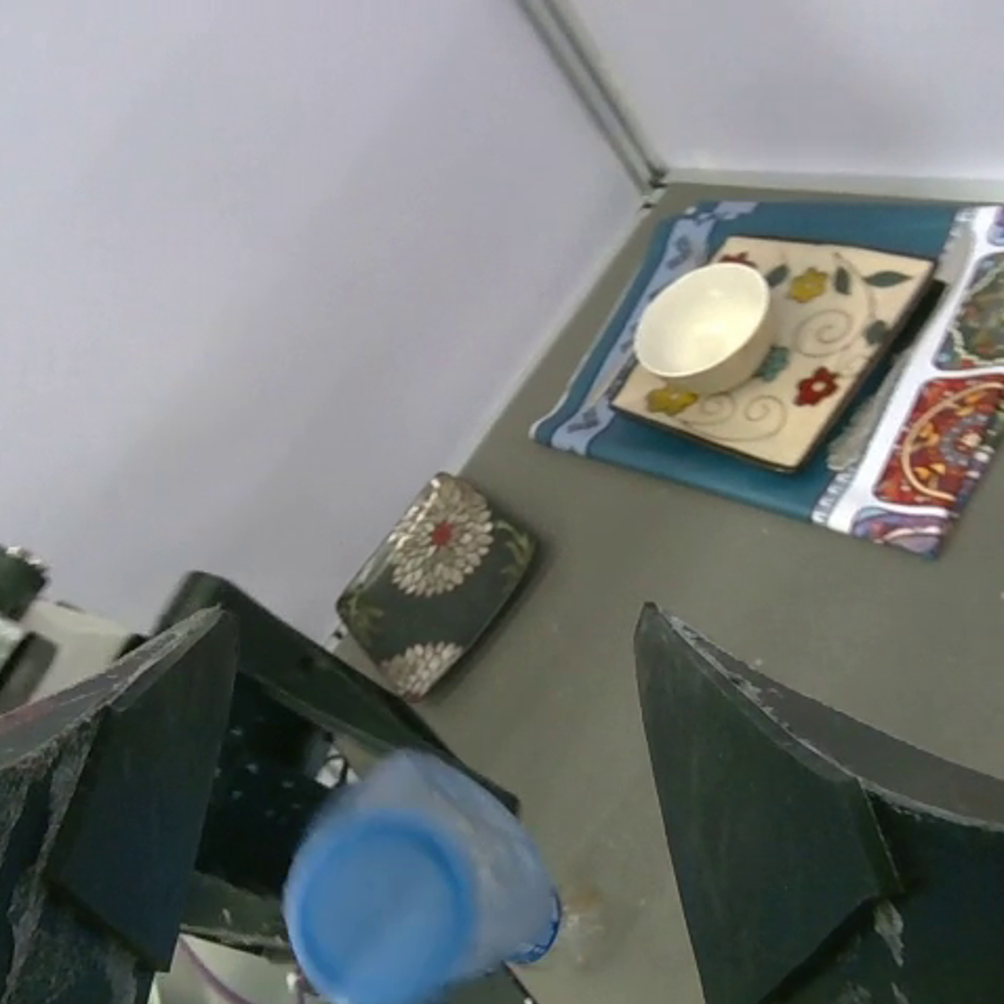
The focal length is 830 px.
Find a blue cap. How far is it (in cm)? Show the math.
Pixel: (379, 895)
Edge pixels: (285, 909), (474, 909)
Size in pixels = 474 − 285 = 189 px
Physical size ≈ 3.2 cm
Distance = focal length × physical size ÷ size in pixels = 830 × 3.2 ÷ 189 = 14.1 cm
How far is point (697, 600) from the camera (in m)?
0.646
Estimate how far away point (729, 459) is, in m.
0.681
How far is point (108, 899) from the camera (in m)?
0.092
